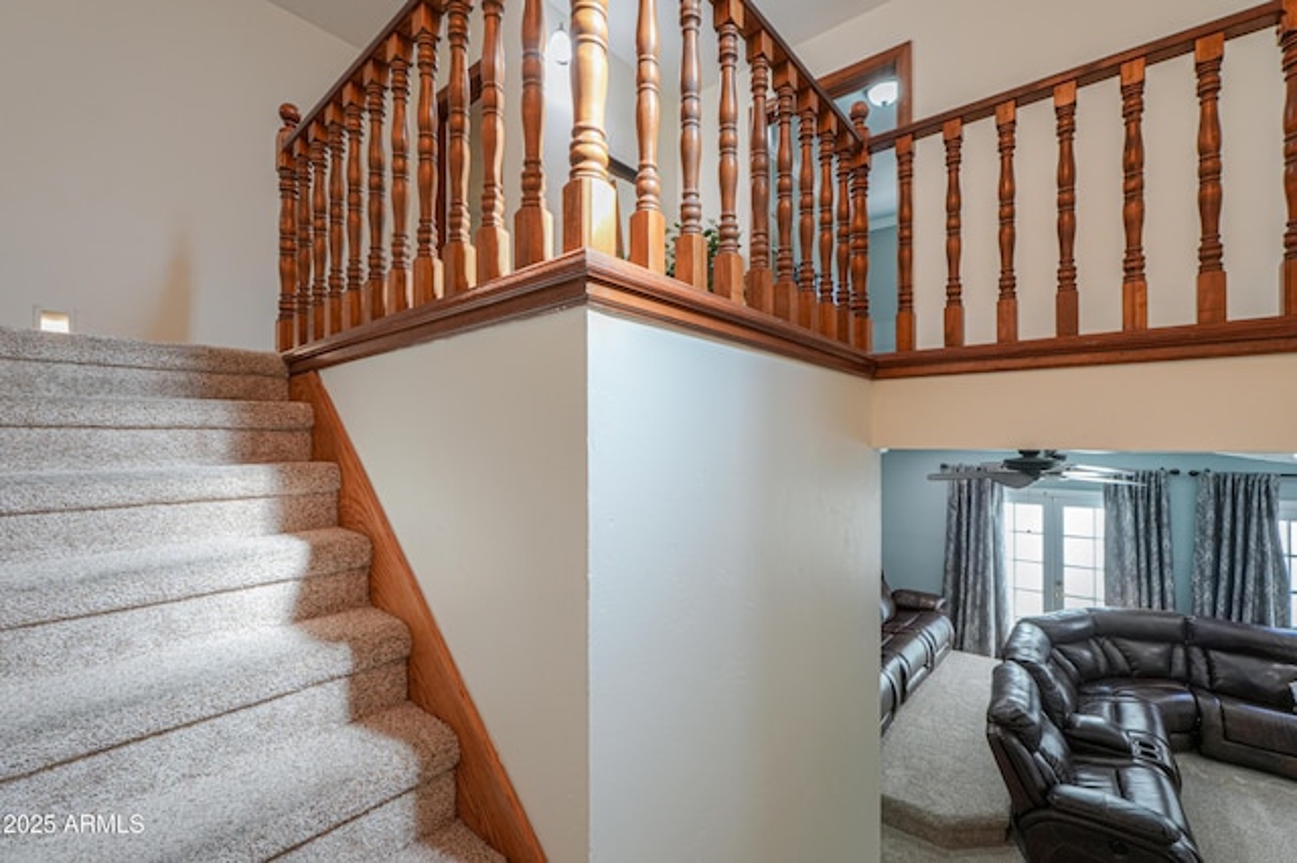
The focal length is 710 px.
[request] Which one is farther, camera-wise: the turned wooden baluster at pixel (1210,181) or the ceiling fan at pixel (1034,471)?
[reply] Looks like the ceiling fan.
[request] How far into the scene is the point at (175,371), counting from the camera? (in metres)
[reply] I'd estimate 2.80 m.
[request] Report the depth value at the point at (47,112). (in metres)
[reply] Roughly 3.61 m from the viewpoint.
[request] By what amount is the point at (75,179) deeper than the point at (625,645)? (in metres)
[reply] 1.76 m, approximately.
